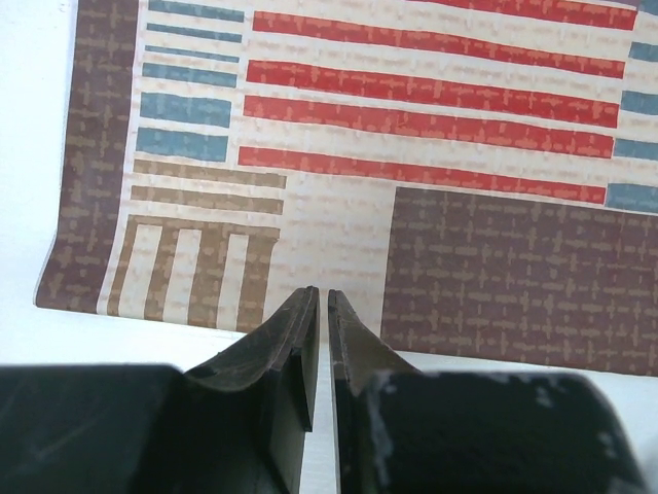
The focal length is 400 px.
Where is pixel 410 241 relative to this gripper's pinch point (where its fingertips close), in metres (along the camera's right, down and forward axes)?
(0.052, -0.026, 0.059)

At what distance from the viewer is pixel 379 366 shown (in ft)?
0.259

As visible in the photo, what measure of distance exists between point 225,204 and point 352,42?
0.340ft

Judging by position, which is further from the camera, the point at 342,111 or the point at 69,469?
the point at 342,111

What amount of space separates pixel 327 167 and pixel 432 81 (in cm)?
6.9

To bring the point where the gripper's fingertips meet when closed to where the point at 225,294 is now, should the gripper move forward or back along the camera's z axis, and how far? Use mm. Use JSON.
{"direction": "forward", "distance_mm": 58}

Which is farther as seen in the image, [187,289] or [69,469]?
[187,289]

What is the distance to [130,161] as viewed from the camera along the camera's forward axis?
0.202 metres

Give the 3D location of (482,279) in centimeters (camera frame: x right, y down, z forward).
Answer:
(8.6, 1.0, 21.0)

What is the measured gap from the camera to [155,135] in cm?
20.2

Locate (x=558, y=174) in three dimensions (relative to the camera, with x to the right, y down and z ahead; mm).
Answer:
(126, -45, 206)

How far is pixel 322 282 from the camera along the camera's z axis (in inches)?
8.21

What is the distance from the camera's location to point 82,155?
0.202 meters

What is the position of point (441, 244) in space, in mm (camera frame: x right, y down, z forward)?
(63, -8, 208)

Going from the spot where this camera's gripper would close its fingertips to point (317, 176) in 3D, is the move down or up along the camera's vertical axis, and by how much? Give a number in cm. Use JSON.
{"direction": "up", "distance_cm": 5.9}

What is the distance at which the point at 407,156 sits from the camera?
204 millimetres

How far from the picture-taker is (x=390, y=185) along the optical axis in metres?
0.206

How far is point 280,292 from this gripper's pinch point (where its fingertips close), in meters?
0.061

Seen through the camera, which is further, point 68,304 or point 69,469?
point 68,304

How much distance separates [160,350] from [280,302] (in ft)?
0.217

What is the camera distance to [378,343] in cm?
9.4

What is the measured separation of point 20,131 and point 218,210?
0.105m

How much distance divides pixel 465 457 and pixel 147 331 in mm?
205

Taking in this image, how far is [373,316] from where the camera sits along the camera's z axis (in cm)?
20.9
